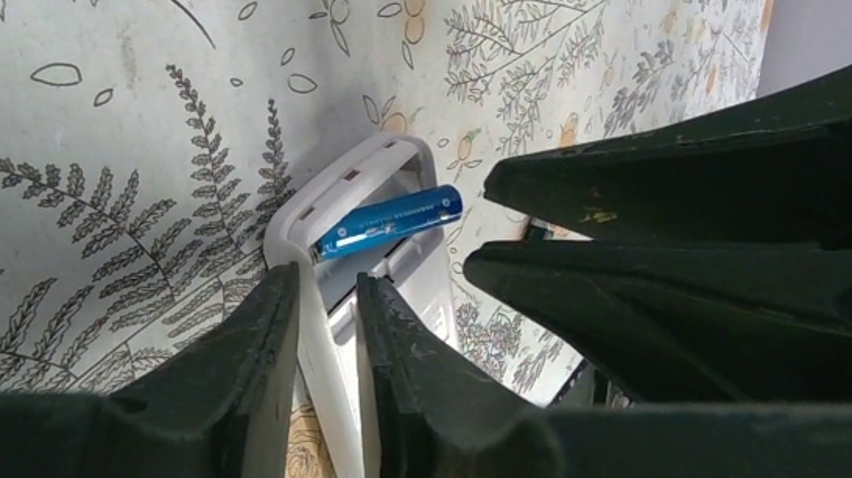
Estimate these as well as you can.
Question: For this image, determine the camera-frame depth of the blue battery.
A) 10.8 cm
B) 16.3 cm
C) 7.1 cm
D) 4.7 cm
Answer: B

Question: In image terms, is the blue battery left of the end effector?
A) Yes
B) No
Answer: B

